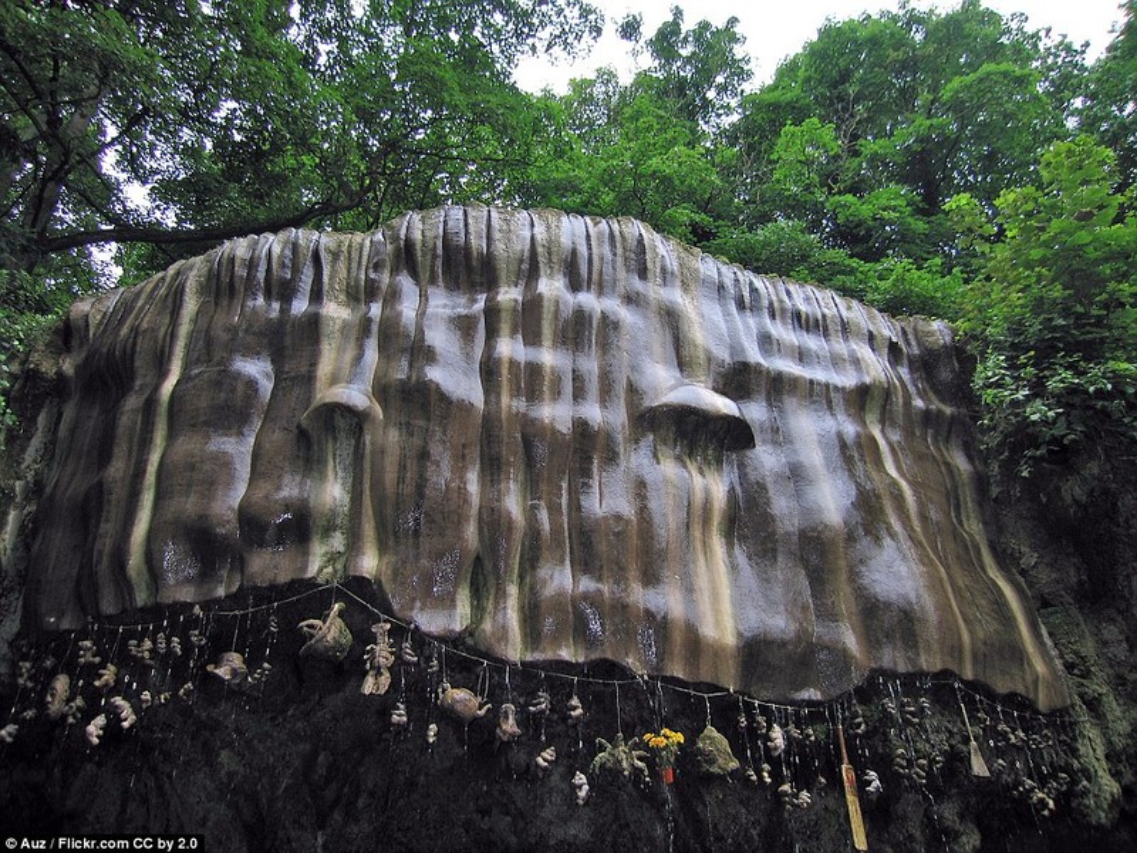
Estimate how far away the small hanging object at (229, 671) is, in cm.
452.7
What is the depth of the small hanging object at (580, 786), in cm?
447.3
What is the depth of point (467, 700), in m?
4.570
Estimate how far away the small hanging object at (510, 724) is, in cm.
465.2
